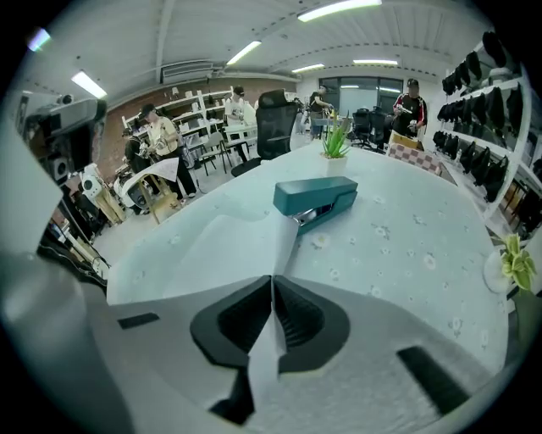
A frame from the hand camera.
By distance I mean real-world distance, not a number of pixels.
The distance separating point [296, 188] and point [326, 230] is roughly 3 in.
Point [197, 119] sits 107 in from the camera.
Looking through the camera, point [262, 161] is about 48 in away.
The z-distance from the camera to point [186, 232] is 7 in.
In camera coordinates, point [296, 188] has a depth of 5 in.
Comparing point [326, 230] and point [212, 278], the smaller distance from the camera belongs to point [212, 278].
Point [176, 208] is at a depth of 67 in.
